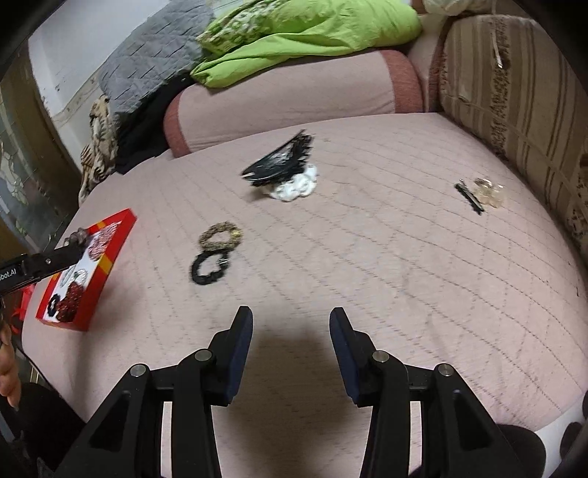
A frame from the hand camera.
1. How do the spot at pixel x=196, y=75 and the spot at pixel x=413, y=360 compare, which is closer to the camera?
The spot at pixel x=413, y=360
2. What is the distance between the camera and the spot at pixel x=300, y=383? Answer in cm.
Roughly 15.4 centimetres
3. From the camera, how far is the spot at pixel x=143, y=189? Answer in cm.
Roughly 50.1 centimetres
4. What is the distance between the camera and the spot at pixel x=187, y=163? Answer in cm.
Roughly 51.8 centimetres
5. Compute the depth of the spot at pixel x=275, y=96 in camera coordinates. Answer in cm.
Roughly 49.8 centimetres
